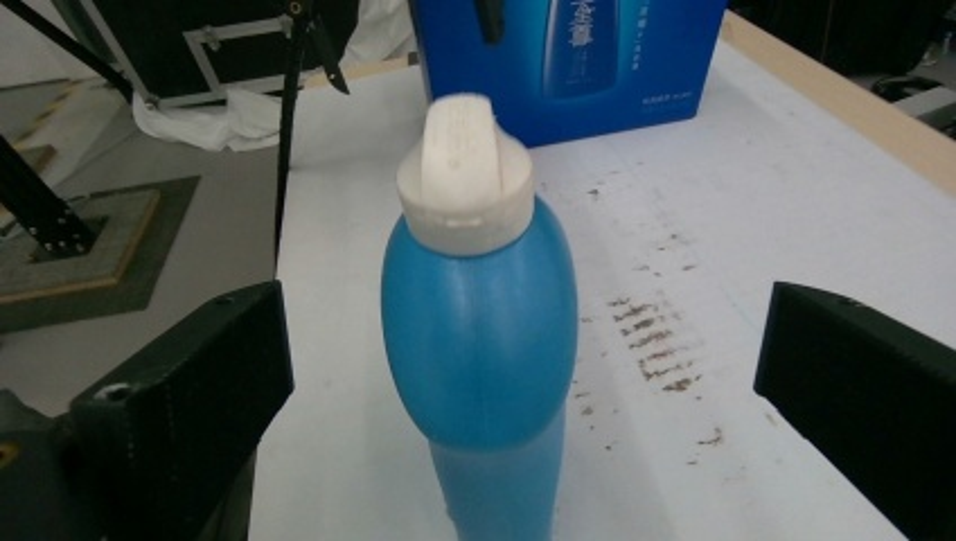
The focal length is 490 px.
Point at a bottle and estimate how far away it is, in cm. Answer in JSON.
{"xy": [479, 294], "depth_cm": 11.2}
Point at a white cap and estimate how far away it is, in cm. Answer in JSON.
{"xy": [465, 185], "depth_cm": 10.5}
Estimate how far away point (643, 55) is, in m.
0.40
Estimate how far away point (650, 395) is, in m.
0.27
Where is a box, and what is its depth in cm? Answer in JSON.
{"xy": [585, 66], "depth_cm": 40.0}
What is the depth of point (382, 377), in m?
0.30
